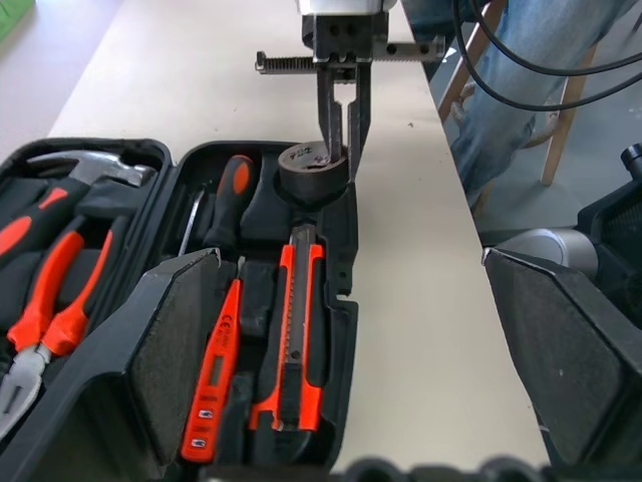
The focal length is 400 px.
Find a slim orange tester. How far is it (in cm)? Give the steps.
Pixel: (212, 372)
Edges: (195, 461), (238, 278)
Span in pixels = sqrt((238 - 195)^2 + (461 - 278)^2) = 188 px
Actual span: about 10.2 cm
Depth = focal length * actual span / span in pixels = 400 * 10.2 / 188 = 21.7 cm
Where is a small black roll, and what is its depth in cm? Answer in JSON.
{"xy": [310, 171], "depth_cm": 27.2}
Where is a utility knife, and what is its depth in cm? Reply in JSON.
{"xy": [296, 330], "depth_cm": 23.1}
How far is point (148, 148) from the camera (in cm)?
31.8
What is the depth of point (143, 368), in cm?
6.2
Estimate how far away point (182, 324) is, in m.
0.077
